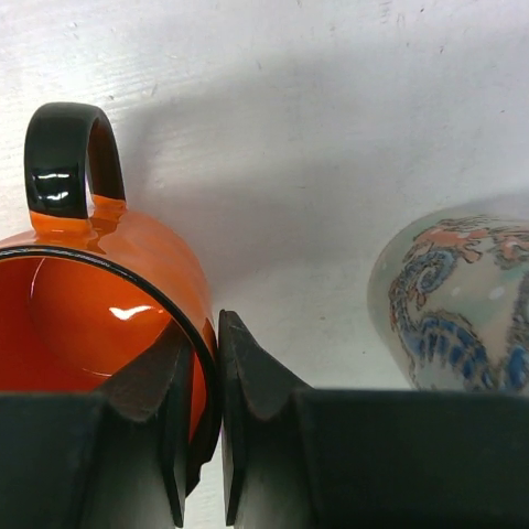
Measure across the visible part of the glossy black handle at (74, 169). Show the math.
True size ≈ 2.9 cm
Opposite edges: (74, 104), (74, 217)
Apparent size = 217 - 104 = 113 px
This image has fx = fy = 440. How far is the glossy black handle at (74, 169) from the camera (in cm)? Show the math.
Depth = focal length × true size / apparent size = 440 × 2.9 / 113 = 11.3 cm
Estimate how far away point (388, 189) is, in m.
0.183
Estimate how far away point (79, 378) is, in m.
0.187
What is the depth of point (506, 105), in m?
0.174
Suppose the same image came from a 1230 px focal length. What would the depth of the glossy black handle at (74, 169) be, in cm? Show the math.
Depth = focal length × true size / apparent size = 1230 × 2.9 / 113 = 31.6 cm
